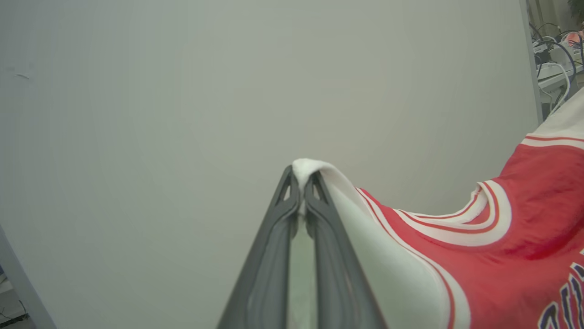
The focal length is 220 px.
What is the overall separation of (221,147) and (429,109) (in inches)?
17.47

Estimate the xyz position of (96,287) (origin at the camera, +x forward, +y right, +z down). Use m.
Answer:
(0.403, -0.369, 0.247)

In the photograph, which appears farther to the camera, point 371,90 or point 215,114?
point 371,90

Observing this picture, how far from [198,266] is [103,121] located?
1.033ft

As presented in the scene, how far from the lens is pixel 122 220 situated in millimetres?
390

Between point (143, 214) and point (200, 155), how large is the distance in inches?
5.82

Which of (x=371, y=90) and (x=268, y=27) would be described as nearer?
(x=268, y=27)

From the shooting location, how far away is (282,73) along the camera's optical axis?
41.1 cm

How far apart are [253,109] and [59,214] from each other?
40.1cm

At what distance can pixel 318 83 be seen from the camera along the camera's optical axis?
42.5 centimetres

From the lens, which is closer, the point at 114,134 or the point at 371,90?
the point at 114,134

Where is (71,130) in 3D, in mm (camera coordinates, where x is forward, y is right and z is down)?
(376, -384, -47)

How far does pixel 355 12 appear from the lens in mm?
430

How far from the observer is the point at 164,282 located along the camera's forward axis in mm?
417

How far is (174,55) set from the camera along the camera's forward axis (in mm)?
387

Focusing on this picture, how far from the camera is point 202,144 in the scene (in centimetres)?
40.0

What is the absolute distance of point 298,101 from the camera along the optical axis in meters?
0.42

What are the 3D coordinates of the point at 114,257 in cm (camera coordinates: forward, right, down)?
(39.7, -32.5, 18.4)

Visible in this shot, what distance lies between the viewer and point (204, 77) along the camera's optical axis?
0.39 metres

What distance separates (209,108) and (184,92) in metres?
0.05

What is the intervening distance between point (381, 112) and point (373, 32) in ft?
0.53
